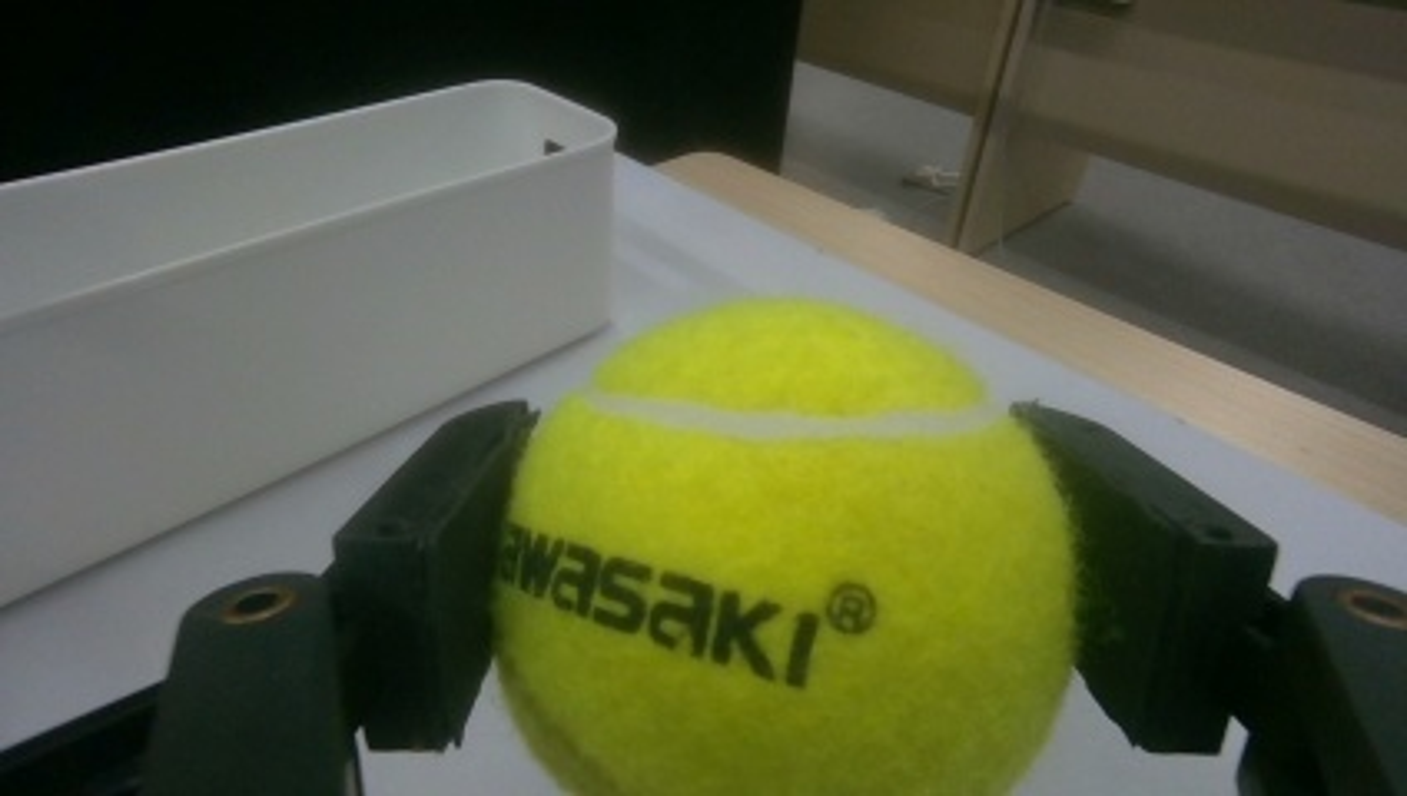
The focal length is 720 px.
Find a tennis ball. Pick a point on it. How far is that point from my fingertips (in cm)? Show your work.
Where the fingertips would meet: pixel (759, 440), depth ≈ 11.2 cm
Tennis ball: pixel (784, 582), depth ≈ 6.5 cm
Forward = object depth - fingertip depth = 6.5 - 11.2 = -4.7 cm
Right of the fingertips ≈ -0.1 cm
Down from the fingertips ≈ 1.0 cm
Straight-line distance = sqrt(forward^2 + right^2 + down^2) = sqrt((-4.7)^2 + (-0.1)^2 + 1.0^2) = 4.8 cm
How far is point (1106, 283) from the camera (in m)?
1.737
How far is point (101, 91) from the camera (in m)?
0.875
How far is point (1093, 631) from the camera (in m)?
0.080
